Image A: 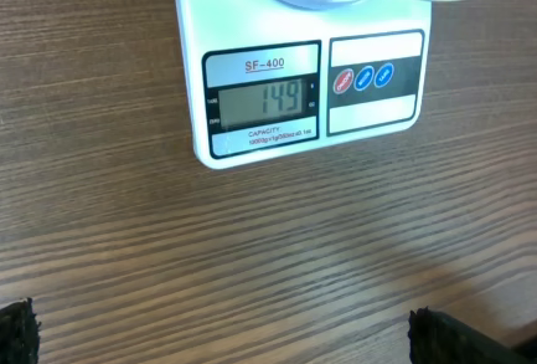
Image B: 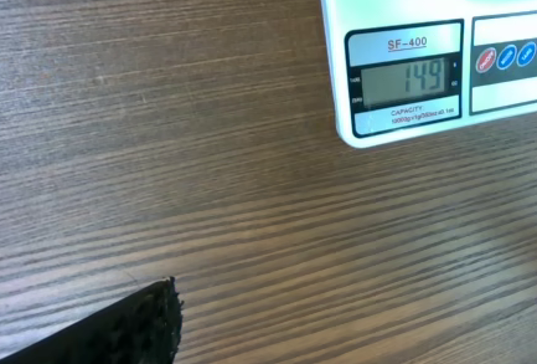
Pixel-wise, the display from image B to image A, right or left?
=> left
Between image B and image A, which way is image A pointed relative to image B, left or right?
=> right
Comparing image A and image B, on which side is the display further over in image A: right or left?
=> left
